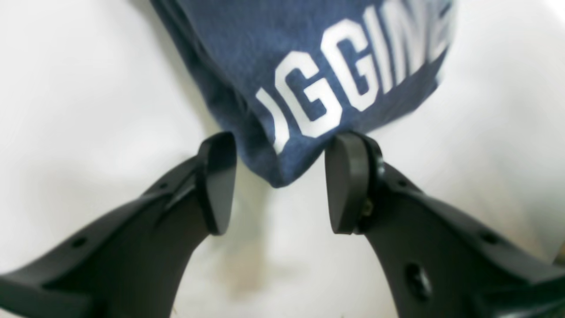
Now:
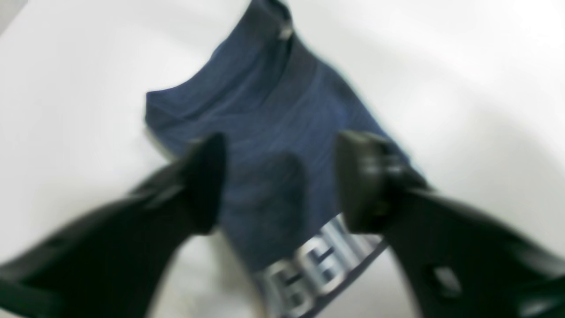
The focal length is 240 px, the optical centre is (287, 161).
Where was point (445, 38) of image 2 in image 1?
out of view
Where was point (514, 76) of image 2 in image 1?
out of view
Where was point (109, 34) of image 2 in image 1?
out of view
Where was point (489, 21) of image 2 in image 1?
out of view
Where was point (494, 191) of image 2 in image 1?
[523, 45]
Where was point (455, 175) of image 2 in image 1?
[483, 27]
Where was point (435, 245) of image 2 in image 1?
on the gripper
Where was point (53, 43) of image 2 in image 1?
out of view
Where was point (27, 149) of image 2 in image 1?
out of view
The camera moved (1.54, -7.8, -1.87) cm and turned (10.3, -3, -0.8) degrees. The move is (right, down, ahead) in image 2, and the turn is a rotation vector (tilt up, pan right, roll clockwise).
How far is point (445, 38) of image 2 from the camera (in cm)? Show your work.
In image 1: out of view, so can't triangulate
Estimated depth ≈ 21.8 cm
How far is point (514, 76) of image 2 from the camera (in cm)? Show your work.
In image 1: out of view, so can't triangulate
Estimated depth ≈ 20.9 cm
